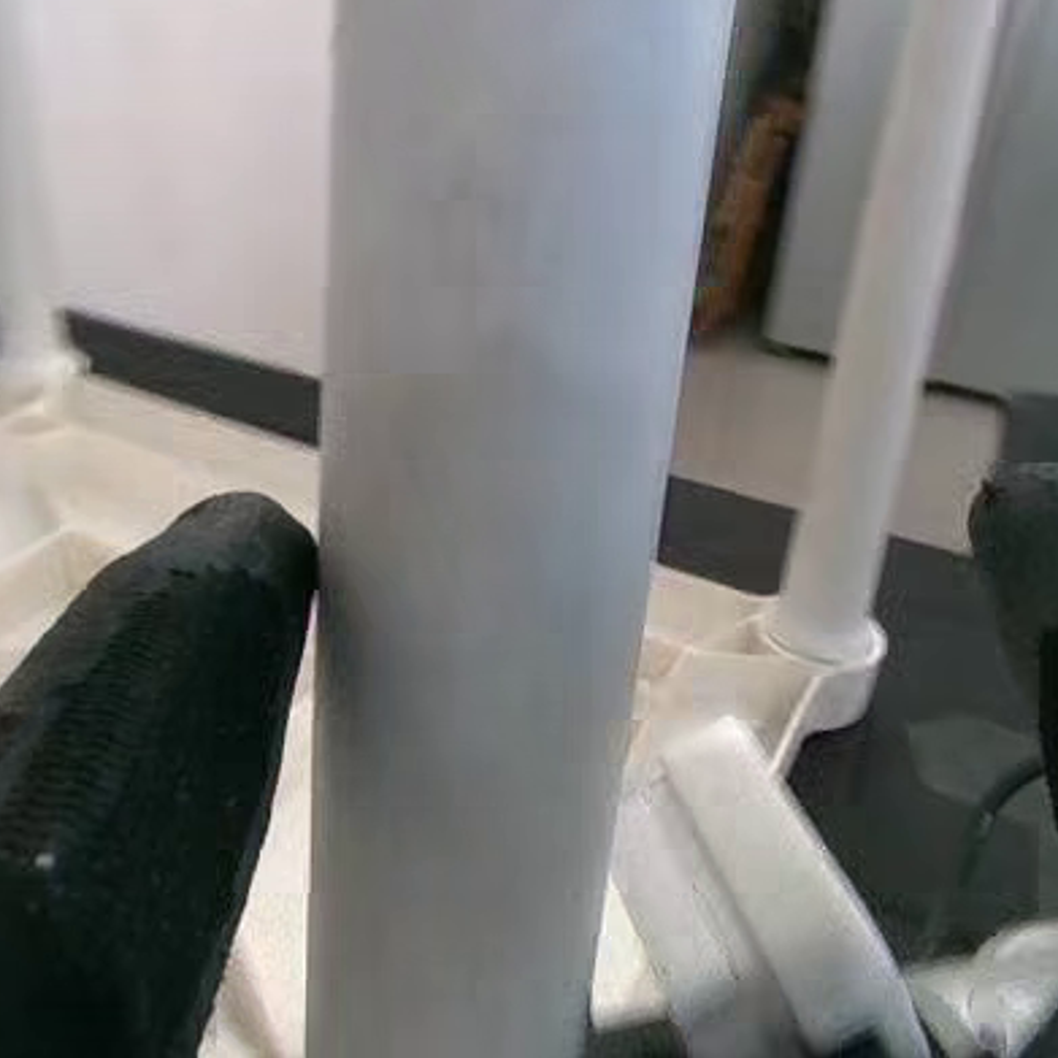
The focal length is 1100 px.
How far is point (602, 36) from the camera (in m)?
0.073
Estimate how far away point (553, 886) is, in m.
0.092
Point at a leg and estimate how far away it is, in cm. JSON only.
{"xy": [507, 388], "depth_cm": 7.9}
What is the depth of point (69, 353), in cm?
58.0
